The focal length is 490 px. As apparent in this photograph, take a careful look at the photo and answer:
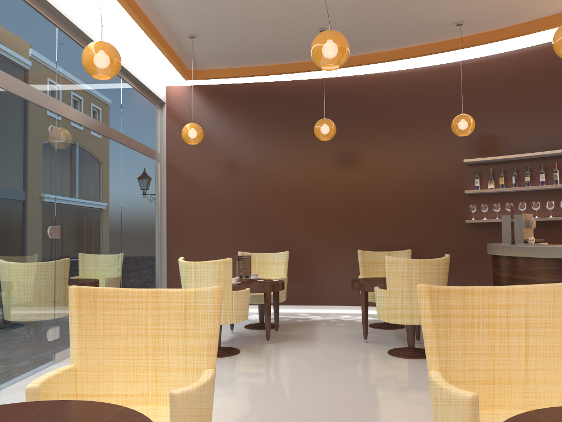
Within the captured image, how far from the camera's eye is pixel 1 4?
4097 mm

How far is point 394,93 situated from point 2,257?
5915 millimetres

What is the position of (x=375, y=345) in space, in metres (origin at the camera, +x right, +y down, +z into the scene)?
(1.04, 1.49, 5.40)

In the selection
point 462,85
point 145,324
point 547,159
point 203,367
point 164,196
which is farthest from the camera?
point 164,196

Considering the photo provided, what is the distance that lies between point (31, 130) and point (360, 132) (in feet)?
16.1

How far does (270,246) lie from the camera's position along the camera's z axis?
799 centimetres

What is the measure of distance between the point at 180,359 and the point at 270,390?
1844mm

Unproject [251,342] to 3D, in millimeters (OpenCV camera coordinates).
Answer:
(-347, 1523, 5640)

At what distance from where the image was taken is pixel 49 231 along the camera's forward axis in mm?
4747

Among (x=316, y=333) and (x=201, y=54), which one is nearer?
(x=316, y=333)

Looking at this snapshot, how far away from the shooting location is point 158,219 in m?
8.04

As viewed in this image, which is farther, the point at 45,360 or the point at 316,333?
the point at 316,333

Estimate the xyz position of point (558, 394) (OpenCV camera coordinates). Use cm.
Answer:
(117, 77, 204)

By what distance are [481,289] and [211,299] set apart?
1.21m

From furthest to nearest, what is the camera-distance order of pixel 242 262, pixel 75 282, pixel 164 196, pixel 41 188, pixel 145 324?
pixel 164 196
pixel 242 262
pixel 75 282
pixel 41 188
pixel 145 324

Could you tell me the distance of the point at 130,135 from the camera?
6.90 metres

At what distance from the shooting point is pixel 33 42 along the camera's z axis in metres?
4.56

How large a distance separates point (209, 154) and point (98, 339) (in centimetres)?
615

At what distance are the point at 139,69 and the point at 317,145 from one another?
296 cm

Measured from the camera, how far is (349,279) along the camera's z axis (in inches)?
305

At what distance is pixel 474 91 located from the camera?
7174 millimetres

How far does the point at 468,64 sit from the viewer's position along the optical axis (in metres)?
7.23

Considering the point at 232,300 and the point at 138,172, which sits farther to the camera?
the point at 138,172
